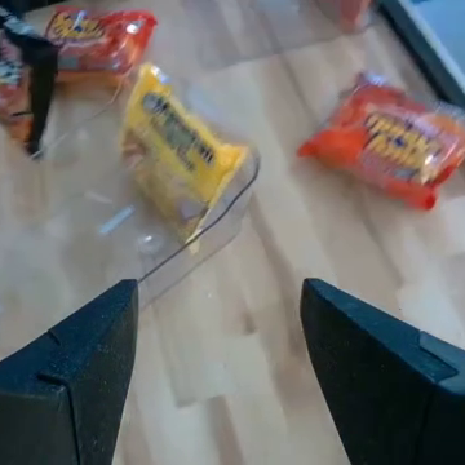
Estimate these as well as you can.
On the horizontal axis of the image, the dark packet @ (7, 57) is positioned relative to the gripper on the left.
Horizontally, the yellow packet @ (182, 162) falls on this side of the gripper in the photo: left
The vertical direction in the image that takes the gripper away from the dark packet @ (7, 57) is down.
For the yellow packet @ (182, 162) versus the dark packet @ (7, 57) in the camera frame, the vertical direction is down.
